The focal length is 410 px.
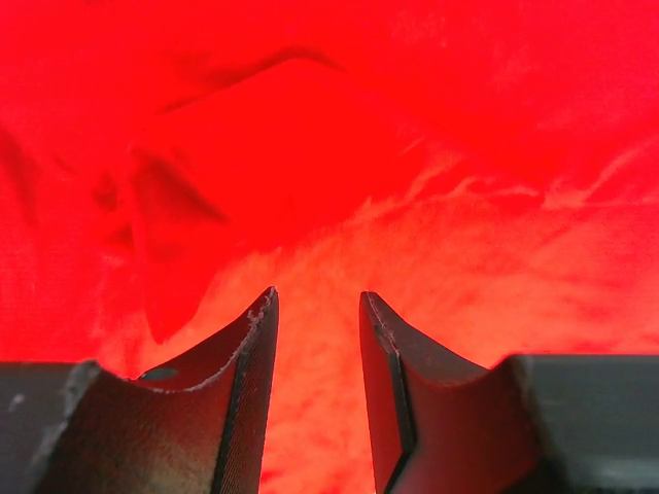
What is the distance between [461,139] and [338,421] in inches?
7.96

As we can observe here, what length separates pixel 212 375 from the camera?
2.89 inches

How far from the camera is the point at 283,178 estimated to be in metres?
0.17

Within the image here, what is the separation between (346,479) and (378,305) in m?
0.25

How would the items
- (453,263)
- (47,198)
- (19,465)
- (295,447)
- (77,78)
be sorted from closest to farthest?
1. (19,465)
2. (77,78)
3. (47,198)
4. (453,263)
5. (295,447)

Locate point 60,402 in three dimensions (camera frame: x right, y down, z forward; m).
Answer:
(-0.021, 0.012, 0.032)

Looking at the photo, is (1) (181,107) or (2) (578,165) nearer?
(1) (181,107)

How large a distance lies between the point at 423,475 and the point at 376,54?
143mm

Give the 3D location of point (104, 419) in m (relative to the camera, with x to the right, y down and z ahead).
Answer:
(-0.021, 0.016, 0.037)

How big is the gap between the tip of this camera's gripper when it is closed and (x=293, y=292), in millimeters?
66

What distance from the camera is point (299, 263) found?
20.3cm

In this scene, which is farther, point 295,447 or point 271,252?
point 295,447

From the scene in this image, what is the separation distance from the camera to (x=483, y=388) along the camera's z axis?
4.2 cm

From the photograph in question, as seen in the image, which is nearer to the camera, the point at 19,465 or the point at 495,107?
the point at 19,465

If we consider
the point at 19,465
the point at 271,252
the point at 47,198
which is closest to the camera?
the point at 19,465

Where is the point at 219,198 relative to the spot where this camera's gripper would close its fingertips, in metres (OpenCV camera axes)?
(-0.043, -0.039, 0.018)

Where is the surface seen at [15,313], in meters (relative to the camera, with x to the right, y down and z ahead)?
(-0.144, 0.029, 0.183)

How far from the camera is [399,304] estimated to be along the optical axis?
9.18 inches

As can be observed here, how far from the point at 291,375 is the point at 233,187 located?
13.1 cm

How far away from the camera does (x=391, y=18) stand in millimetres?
149

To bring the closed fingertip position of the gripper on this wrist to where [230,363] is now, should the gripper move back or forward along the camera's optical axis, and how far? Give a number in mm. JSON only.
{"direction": "back", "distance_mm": 69}

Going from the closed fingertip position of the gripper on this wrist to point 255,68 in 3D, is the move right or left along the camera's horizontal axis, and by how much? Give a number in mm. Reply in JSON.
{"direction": "left", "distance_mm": 24}

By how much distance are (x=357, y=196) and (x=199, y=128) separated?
0.236 feet

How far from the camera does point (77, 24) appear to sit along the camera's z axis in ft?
0.43

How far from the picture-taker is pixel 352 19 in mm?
147

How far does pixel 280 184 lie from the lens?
0.17 m

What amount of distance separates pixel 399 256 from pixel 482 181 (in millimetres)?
56
